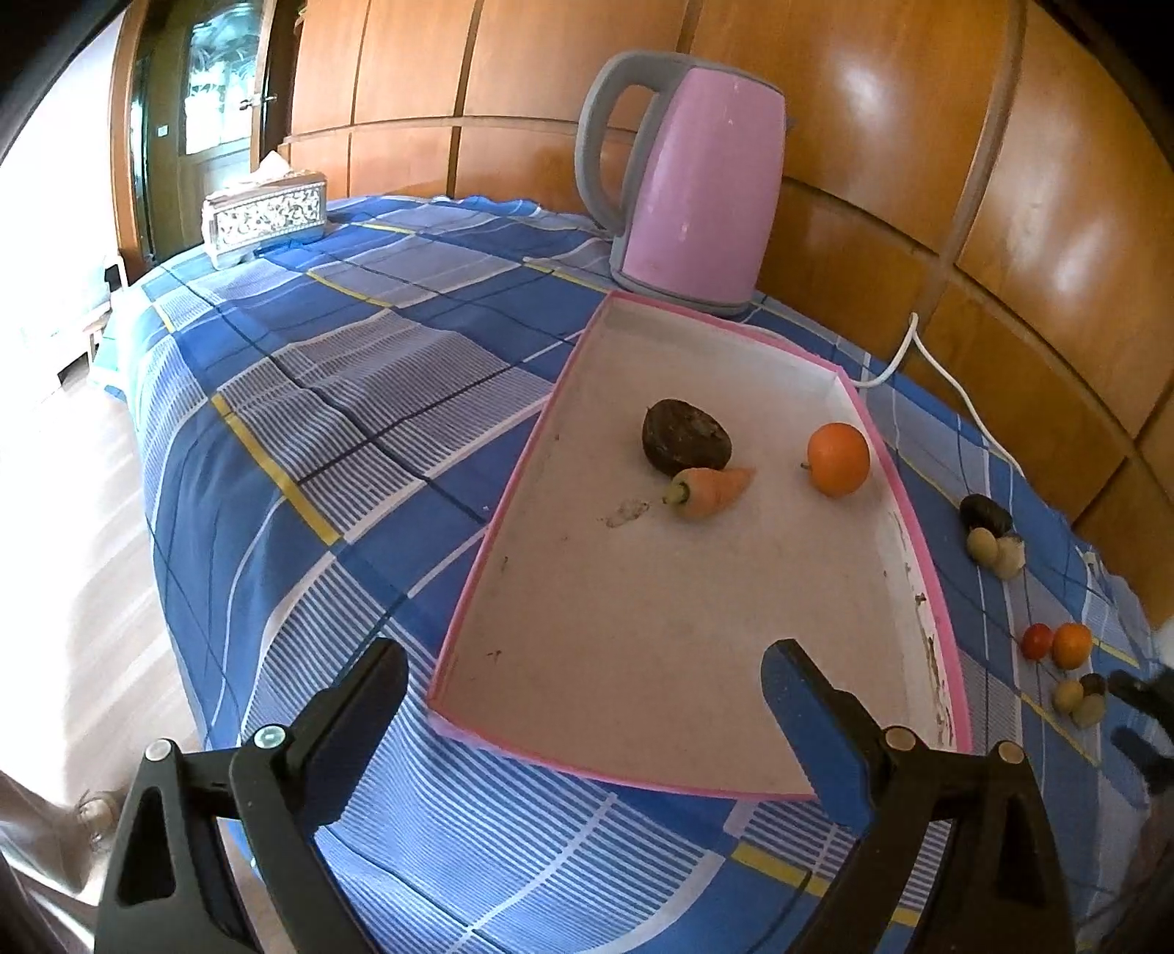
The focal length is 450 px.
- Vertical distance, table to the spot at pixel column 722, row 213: 10.0 cm.
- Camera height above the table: 13.9 cm.
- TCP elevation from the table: 2.0 cm.
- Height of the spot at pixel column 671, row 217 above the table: 8.2 cm.
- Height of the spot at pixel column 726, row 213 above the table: 10.1 cm.
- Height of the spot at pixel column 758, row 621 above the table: 0.0 cm.
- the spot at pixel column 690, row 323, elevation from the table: 2.1 cm.
